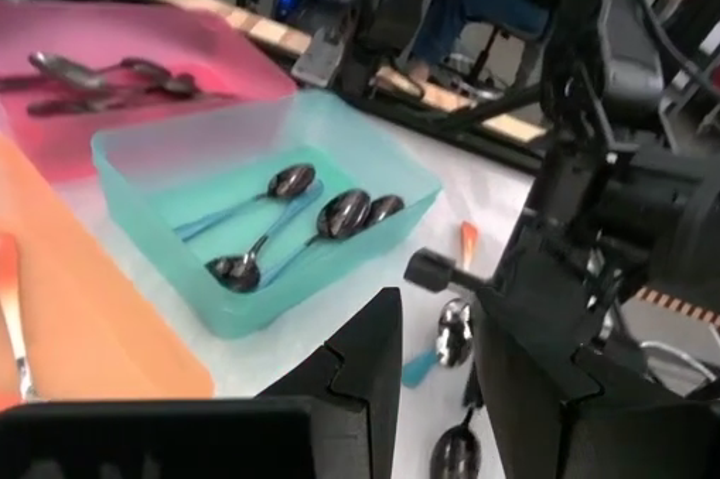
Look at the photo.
If I tell someone standing where the camera is to look left of the dark spoon at (457, 448) to find the thin spoon at (235, 269), is that correct advice? Yes
If we keep only the pixel columns to the left of the dark spoon at (457, 448)'s center, is the thin spoon at (235, 269)'s center kept? Yes
With y growing downward, would a filter keeping objects whose y is smaller than the y of the dark spoon at (457, 448) keep the thin spoon at (235, 269)? Yes
Cutting the print down the middle and keeping only the left piece, would you still have most of the orange tray at (109, 353)? Yes
